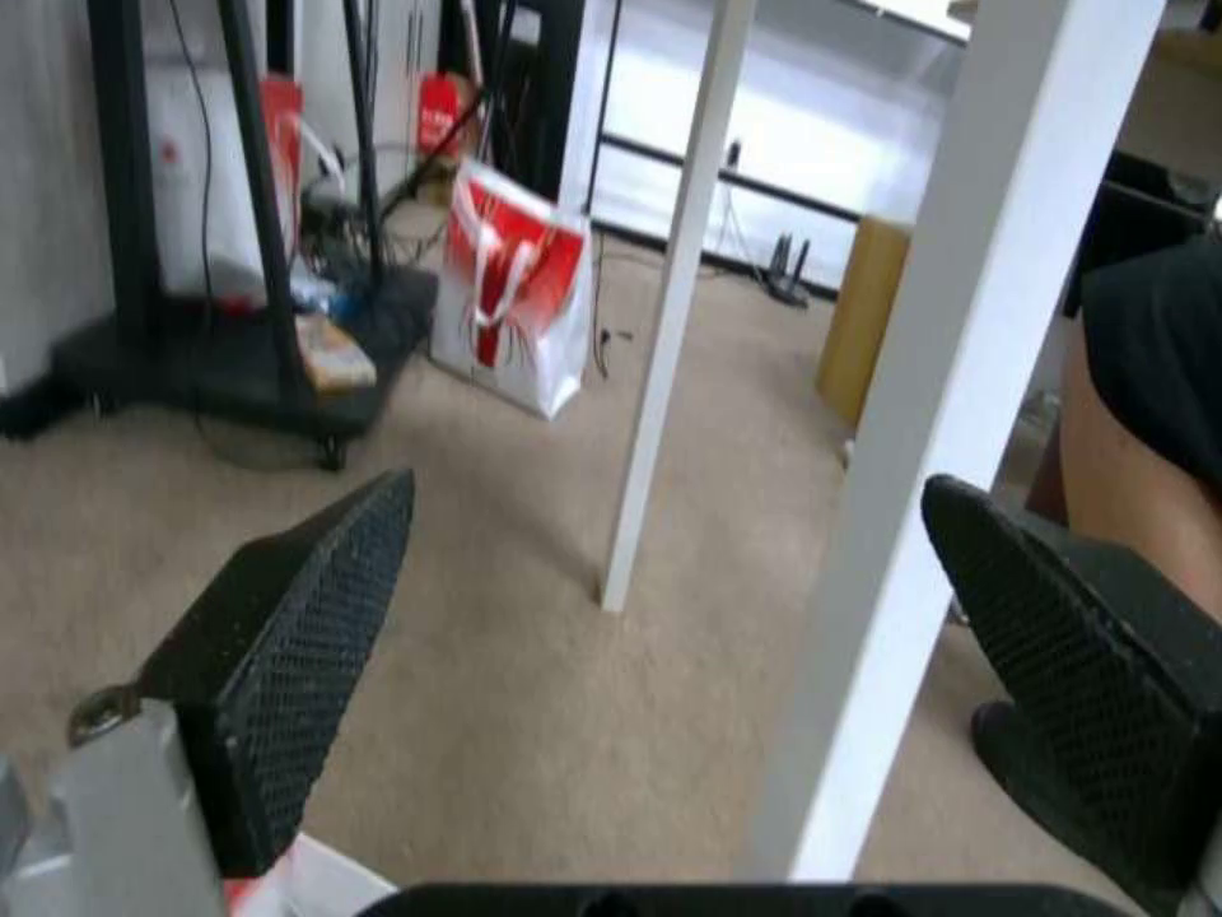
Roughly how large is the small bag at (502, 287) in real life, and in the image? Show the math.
Actual size ~ 30.9 cm
Opposite edges: (441, 278), (591, 301)
Apparent size = sqrt((591 - 441)**2 + (301 - 278)**2) = 152 px
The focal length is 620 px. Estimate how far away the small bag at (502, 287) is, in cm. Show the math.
Depth = focal length * actual size / apparent size = 620 * 30.9 / 152 = 126.0 cm
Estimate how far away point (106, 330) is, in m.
0.924
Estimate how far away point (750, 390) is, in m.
1.733
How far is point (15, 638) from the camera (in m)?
0.605
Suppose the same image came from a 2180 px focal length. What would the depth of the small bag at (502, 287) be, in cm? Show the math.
Depth = focal length * actual size / apparent size = 2180 * 30.9 / 152 = 443.2 cm
